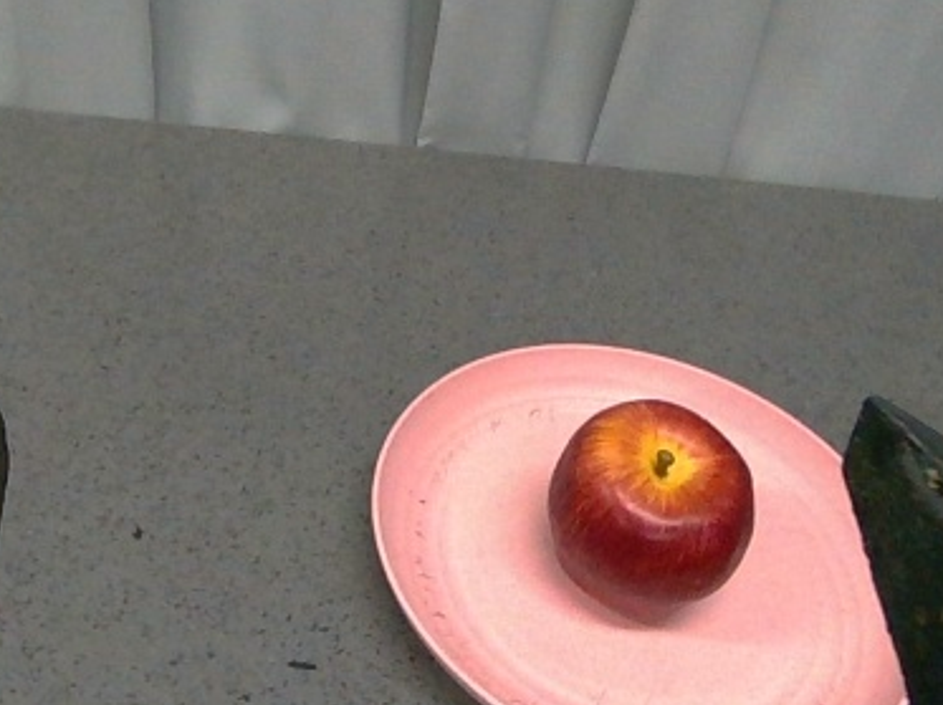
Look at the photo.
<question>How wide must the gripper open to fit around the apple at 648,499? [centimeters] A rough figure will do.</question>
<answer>8 centimeters</answer>
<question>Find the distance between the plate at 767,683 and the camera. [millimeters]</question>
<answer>392 millimeters</answer>
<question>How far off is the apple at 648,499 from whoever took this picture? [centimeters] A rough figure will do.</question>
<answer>38 centimeters</answer>
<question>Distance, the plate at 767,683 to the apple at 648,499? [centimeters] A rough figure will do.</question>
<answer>9 centimeters</answer>
